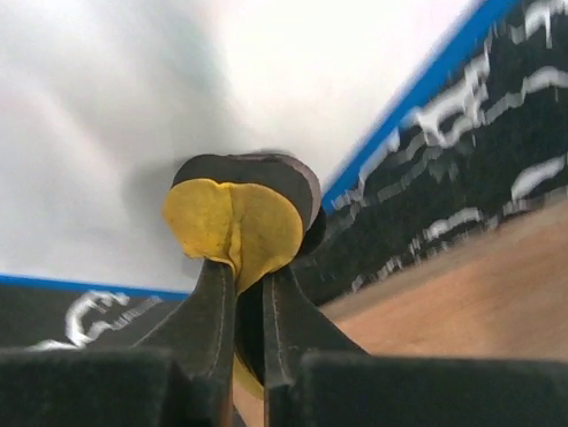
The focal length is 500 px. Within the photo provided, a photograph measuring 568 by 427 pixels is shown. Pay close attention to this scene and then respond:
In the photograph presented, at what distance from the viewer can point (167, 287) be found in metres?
0.198

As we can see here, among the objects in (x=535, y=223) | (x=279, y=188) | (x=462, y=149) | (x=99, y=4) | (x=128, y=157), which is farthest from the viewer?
(x=535, y=223)

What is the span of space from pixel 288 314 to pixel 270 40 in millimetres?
105

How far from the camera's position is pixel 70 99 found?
0.157 m

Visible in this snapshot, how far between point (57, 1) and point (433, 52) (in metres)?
0.130

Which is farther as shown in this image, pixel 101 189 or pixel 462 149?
pixel 462 149

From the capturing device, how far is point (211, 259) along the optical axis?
12.3cm

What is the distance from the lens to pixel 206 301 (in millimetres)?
101

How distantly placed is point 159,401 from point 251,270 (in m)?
0.084

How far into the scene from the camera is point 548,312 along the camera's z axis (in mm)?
247

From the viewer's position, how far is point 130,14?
15.1 centimetres

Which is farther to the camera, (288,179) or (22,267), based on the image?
(22,267)

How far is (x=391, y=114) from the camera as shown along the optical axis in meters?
0.191

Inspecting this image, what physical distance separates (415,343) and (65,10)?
0.194m

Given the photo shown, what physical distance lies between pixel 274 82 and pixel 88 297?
0.354 feet

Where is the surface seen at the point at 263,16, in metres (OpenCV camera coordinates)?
(-0.007, -0.065, 0.162)

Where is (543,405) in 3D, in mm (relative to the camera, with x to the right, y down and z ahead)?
(17, 12, 34)

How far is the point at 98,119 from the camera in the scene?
0.162 m

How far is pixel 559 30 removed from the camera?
195mm

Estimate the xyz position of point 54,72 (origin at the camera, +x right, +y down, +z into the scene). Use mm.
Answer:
(-72, -44, 152)

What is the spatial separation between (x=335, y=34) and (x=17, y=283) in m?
0.146

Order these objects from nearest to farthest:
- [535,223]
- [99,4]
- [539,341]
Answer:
[99,4], [535,223], [539,341]

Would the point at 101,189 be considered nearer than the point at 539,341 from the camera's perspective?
Yes
